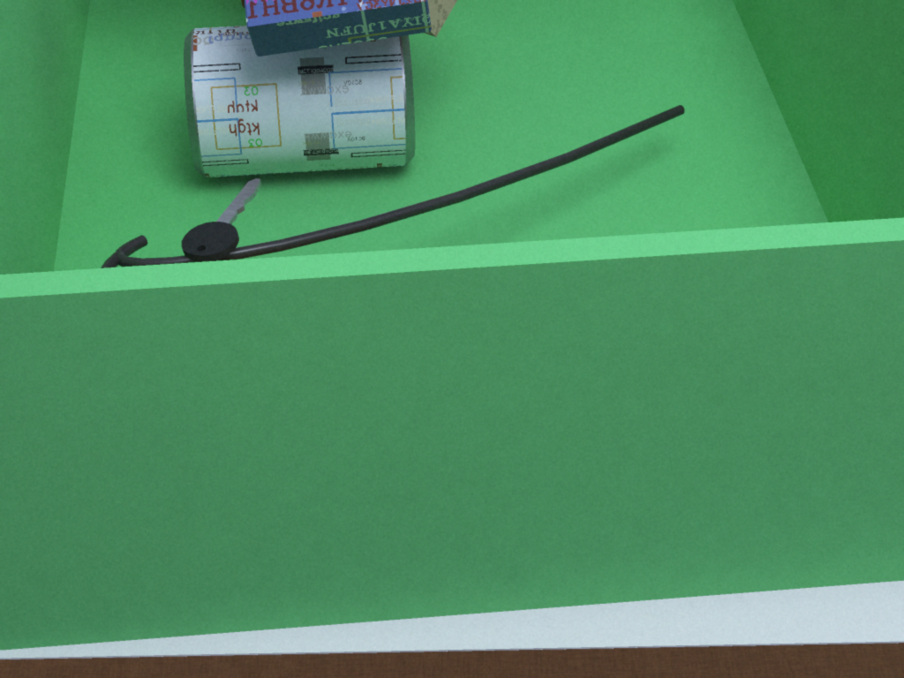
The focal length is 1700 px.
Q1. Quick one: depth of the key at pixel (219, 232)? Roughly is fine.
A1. 725 mm

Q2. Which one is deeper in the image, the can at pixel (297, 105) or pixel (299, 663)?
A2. pixel (299, 663)

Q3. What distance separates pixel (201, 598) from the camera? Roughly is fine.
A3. 635 mm

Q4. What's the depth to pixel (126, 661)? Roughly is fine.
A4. 1457 mm

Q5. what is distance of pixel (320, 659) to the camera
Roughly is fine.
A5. 1458 mm

